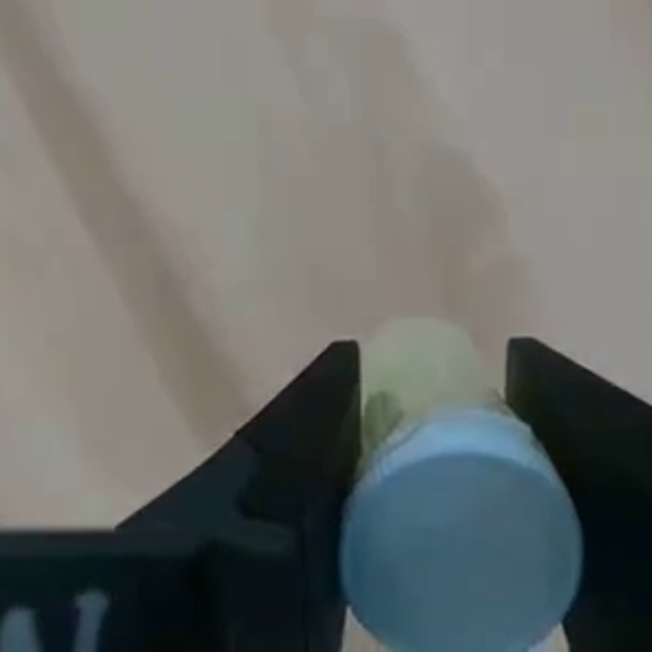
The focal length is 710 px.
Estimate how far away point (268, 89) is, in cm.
23.0
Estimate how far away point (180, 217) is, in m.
0.23
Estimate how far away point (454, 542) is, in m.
0.07
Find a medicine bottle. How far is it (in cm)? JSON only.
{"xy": [443, 476], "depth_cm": 7.2}
